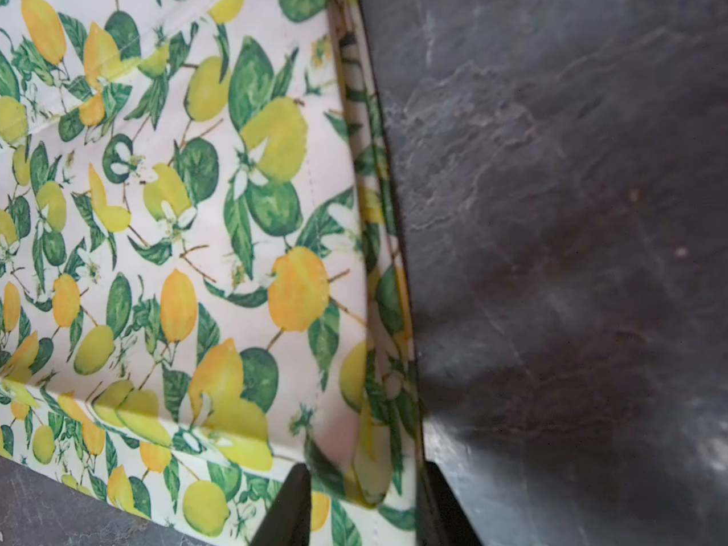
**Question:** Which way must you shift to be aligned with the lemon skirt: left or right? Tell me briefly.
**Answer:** Left, no doubt.

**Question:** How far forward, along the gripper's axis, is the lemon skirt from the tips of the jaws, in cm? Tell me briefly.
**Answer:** Looks like 9.0 centimeters.

